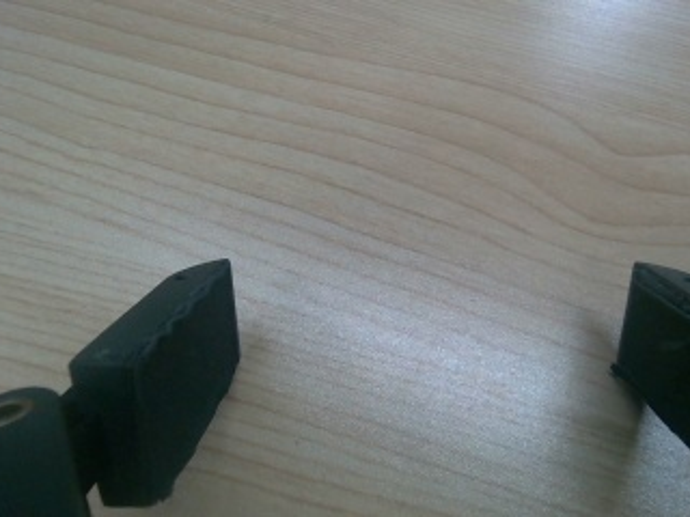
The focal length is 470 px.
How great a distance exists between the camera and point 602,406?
0.093 m

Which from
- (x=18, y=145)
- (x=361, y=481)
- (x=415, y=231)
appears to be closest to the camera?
(x=361, y=481)

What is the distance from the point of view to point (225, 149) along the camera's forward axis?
5.23 inches

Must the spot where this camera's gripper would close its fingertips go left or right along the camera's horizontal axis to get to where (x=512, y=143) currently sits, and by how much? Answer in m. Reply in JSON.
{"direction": "right", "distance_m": 0.028}

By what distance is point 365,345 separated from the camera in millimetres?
104

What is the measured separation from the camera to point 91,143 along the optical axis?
137 mm

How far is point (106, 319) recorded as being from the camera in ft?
0.365

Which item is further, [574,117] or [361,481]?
[574,117]

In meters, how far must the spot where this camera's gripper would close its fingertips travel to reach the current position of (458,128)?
0.049

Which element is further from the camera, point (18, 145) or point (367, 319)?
point (18, 145)

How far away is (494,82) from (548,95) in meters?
0.016

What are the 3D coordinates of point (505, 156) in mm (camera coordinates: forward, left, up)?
(125, -44, 28)

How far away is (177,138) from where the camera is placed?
136 millimetres

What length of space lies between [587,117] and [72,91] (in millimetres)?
153

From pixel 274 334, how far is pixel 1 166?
9.3cm

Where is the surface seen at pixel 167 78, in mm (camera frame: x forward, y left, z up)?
(148, 54, 55)

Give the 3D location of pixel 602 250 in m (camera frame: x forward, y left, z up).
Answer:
(0.109, -0.063, 0.002)

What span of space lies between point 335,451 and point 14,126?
12.9 centimetres

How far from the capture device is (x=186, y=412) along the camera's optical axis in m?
0.072

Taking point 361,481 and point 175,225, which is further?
point 175,225

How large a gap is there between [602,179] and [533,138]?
22 mm

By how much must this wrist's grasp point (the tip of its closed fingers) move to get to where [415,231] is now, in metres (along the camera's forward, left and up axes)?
(0.005, 0.001, 0.013)

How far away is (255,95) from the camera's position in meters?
0.142

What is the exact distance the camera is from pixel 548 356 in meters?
0.099

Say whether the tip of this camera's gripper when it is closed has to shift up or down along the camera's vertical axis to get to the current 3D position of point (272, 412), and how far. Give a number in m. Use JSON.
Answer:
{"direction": "down", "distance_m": 0.026}

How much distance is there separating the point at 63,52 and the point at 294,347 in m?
0.127

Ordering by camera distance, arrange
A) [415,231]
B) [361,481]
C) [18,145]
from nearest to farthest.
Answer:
[361,481] → [415,231] → [18,145]
